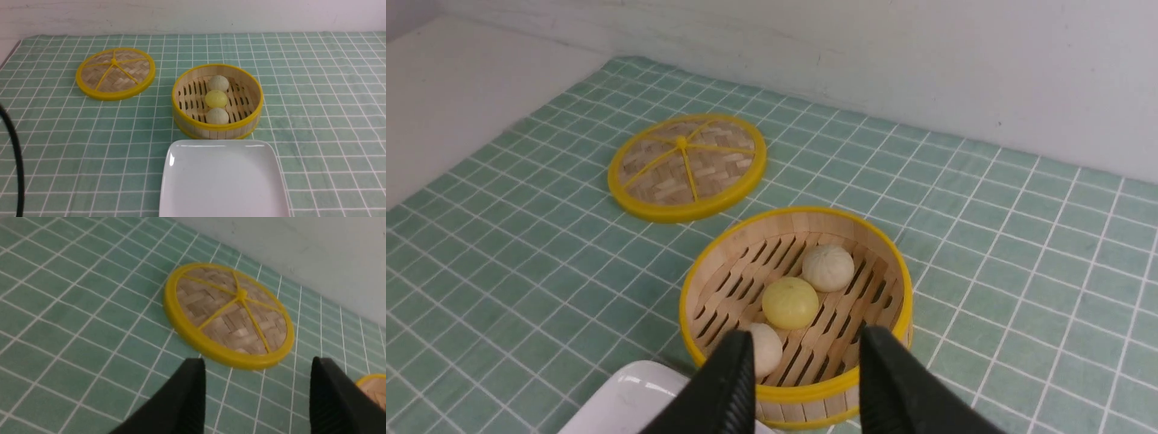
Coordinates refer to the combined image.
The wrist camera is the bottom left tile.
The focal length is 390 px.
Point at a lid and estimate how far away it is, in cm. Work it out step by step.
Location: (226, 315)
Opposite edges: (164, 290), (293, 343)
Size in the image = sqrt((293 - 164)^2 + (343 - 290)^2) = 139 px
Physical size ≈ 20.9 cm
Distance from the camera = focal length * physical size / size in the image = 390 * 20.9 / 139 = 58.6 cm
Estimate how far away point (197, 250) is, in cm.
70.9
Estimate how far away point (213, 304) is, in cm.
55.9
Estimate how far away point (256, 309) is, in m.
0.605
